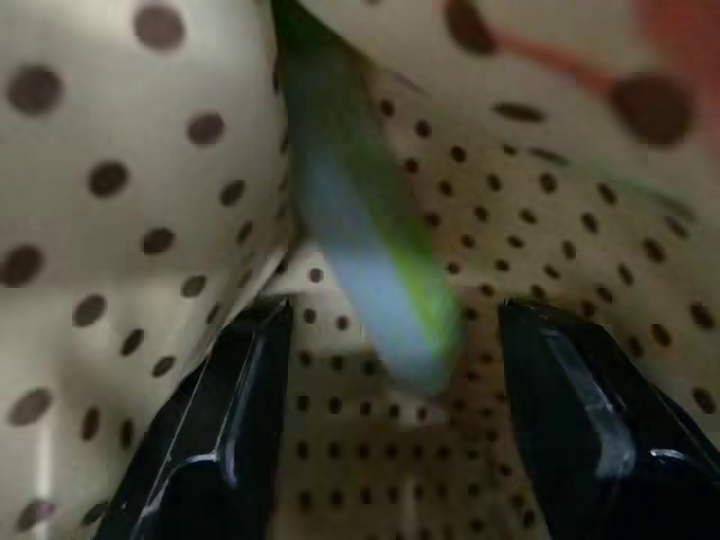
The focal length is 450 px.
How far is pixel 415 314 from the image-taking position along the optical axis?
0.347 ft

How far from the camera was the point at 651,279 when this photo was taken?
0.078 metres

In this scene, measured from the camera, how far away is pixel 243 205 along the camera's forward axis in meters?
0.072

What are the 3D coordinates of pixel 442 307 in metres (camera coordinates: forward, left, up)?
(0.108, -0.022, -0.009)

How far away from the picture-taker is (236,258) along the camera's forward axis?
77 millimetres

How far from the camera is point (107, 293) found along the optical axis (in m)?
0.061

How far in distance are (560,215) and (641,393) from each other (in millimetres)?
40

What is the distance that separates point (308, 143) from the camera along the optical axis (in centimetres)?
9.2

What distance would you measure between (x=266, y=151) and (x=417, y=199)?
0.046 metres

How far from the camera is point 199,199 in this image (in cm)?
6.4

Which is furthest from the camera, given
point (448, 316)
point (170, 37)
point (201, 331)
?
point (448, 316)

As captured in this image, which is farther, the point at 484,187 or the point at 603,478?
the point at 484,187

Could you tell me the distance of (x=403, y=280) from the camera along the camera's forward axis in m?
0.102

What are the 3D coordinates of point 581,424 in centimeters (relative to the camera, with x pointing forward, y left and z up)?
(6.7, -3.5, -2.4)

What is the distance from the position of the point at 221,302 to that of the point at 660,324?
7.7 cm

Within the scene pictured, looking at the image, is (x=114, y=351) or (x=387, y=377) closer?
(x=114, y=351)

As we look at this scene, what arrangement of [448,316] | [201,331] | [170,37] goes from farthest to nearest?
[448,316]
[201,331]
[170,37]

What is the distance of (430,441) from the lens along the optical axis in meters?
0.121

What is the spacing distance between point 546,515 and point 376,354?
0.176ft

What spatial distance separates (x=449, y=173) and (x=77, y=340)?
0.080m

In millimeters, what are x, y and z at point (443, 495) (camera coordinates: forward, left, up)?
(119, -24, -61)

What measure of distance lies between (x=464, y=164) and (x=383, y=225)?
2.3 cm
